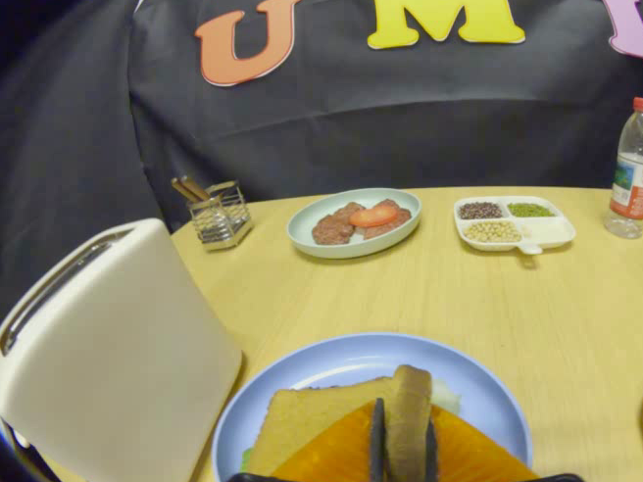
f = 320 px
Q: Now determine: the blue plate near (328,361) or the point at (318,216), which is farther from the camera? Tell me briefly.
A: The point at (318,216), it's more distant.
Q: How far off is the wooden table near (584,304) from whoever took this picture (cm)? Tell me briefly.
A: Depth: 22 cm.
Q: How far off is the point at (340,254) from whoever took this picture (cm)? Tell me briefly.
A: It's 39 cm away.
Q: how far behind the point at (348,358), depth-wise, is the point at (475,65) (cm)? Tell me briefly.
A: 31 cm, approximately.
